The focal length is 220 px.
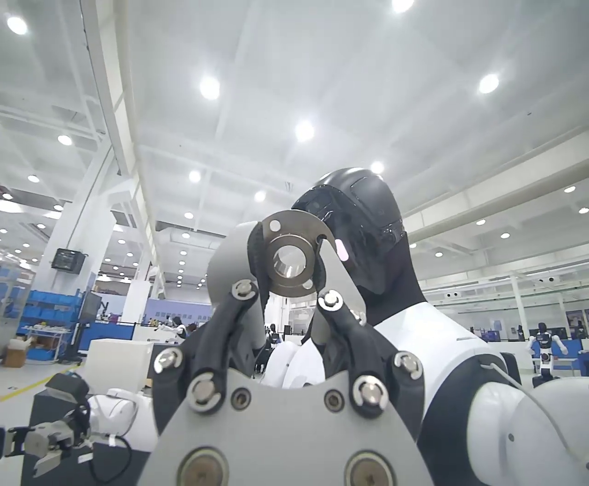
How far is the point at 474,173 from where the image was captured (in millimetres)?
5843

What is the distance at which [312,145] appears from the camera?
572.6 cm

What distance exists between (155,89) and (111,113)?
1.076 metres

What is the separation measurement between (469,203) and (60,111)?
434.28 inches

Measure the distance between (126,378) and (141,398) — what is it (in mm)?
711

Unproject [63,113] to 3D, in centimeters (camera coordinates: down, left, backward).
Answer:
(-332.2, 560.6, -500.8)

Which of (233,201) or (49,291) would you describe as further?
(233,201)

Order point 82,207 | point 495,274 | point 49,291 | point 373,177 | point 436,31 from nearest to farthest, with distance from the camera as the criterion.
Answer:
1. point 373,177
2. point 436,31
3. point 49,291
4. point 82,207
5. point 495,274

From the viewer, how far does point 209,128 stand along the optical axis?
17.749ft

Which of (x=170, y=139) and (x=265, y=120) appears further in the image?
(x=170, y=139)

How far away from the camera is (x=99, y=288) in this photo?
7564 mm

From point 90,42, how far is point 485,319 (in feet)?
41.515

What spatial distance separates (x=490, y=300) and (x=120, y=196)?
40.773 feet

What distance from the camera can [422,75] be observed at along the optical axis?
4.045m

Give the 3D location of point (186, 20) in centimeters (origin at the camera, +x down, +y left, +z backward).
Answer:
(-395.9, 177.1, -354.5)

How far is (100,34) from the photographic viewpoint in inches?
122.22

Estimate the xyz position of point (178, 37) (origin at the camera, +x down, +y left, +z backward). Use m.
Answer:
(-3.838, 1.996, -3.772)

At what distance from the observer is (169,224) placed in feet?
28.947

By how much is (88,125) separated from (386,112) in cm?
740.9

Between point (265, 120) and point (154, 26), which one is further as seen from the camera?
point (265, 120)

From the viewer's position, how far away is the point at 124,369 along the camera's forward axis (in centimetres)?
102.7

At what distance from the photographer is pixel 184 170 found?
6508 mm

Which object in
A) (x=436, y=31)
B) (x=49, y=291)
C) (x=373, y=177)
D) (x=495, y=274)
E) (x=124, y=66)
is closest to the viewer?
(x=373, y=177)
